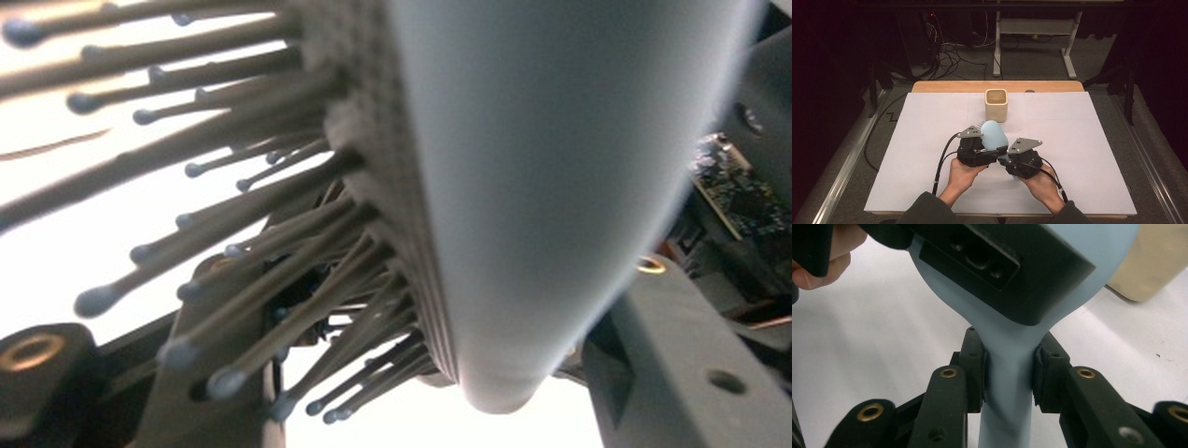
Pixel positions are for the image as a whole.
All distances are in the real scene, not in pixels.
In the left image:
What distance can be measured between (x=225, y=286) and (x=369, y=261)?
0.029 metres

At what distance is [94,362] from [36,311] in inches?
5.73

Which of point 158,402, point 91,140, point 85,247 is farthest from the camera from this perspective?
point 91,140

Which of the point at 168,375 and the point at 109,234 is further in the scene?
the point at 109,234

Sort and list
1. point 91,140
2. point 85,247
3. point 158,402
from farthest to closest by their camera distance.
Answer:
1. point 91,140
2. point 85,247
3. point 158,402

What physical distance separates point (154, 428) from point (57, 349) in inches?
0.90

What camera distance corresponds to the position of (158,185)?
0.733ft

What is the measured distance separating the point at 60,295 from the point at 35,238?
33 mm

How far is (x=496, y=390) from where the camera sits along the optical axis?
90 mm

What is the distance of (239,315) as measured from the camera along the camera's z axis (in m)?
0.067

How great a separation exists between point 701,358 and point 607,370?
16 millimetres

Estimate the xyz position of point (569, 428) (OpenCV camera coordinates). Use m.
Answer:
(0.100, 0.118, 0.230)

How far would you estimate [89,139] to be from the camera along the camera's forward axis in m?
0.221

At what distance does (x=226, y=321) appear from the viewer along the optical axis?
6.5 cm

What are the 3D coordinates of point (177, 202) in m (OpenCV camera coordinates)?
(-0.119, -0.012, 0.222)

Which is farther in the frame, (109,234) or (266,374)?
(109,234)

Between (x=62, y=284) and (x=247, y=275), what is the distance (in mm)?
151

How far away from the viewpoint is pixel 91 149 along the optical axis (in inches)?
8.68

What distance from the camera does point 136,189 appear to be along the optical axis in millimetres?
217

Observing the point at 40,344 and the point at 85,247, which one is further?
the point at 85,247

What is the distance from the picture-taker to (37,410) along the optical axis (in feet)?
0.168

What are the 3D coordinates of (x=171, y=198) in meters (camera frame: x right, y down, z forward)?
(-0.123, -0.014, 0.221)

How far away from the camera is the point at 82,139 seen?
0.218 m
